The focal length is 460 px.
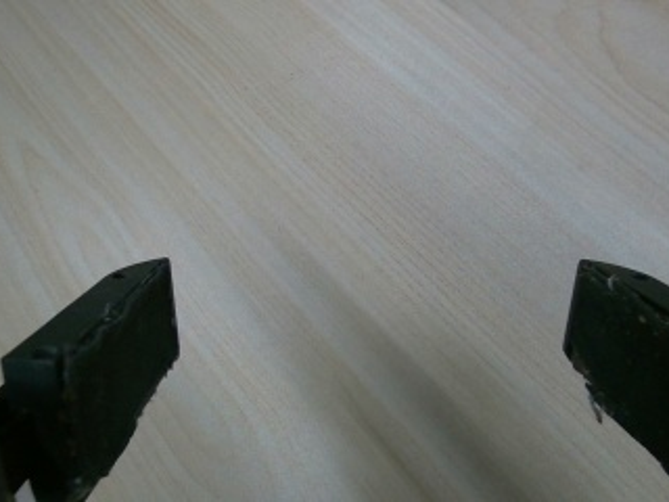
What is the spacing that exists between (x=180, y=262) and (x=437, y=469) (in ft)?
0.355

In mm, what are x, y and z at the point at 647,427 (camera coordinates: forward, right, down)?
(72, 50, 28)

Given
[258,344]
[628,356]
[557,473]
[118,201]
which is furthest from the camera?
[118,201]

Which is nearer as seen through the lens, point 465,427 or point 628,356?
point 628,356

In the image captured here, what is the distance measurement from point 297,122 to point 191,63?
0.182ft

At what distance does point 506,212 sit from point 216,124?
11.1cm

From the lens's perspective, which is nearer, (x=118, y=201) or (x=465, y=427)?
(x=465, y=427)

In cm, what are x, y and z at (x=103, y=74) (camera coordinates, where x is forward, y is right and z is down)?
(19.1, -9.8, -7.5)

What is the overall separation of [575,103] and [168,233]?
0.149 m

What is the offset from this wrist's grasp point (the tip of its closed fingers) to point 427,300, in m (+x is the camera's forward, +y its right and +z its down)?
(0.031, 0.021, 0.009)

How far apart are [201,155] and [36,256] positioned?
0.248ft

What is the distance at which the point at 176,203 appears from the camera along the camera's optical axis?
0.169m

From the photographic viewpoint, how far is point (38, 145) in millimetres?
188

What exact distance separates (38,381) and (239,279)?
0.097 meters

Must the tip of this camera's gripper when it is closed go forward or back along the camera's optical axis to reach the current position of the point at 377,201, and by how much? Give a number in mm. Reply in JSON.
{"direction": "forward", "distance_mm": 43}

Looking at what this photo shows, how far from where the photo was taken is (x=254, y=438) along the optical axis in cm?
14.3

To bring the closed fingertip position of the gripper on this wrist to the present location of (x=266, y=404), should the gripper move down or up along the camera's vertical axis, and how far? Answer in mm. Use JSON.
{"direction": "down", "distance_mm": 43}

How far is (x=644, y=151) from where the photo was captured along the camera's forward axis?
0.143 m

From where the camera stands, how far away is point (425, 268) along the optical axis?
146mm

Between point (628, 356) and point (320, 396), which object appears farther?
point (320, 396)

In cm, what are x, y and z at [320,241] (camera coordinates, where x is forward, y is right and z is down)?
(15.5, -0.5, -0.3)

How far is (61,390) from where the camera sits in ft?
0.198

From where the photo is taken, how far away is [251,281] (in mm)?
156

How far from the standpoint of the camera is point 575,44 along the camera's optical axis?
15.6cm

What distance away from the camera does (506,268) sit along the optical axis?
0.142 m

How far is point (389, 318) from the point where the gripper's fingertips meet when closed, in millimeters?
37

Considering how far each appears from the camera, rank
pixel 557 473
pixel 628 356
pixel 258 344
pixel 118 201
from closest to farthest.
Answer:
pixel 628 356 < pixel 557 473 < pixel 258 344 < pixel 118 201
